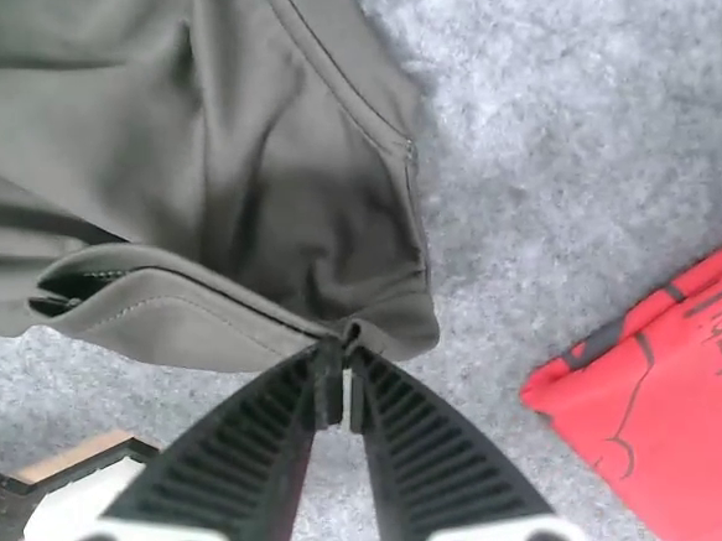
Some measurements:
The estimated depth of the spot at pixel (333,3) from the camera is 18 centimetres.
The depth at the spot at pixel (429,52) is 19 centimetres.
The distance from the camera to the spot at pixel (512,279) is 22 centimetres.
From the viewpoint of this photo, the spot at pixel (209,454) is 9 centimetres away.
Measured from the camera, the spot at pixel (598,71) is 19 centimetres away.
